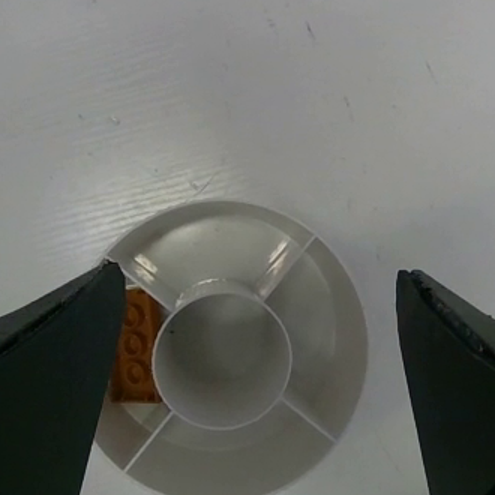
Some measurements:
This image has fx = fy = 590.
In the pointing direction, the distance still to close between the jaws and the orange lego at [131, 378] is 46 millimeters.
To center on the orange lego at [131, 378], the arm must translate left.
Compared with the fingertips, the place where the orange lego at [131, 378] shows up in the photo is lower.
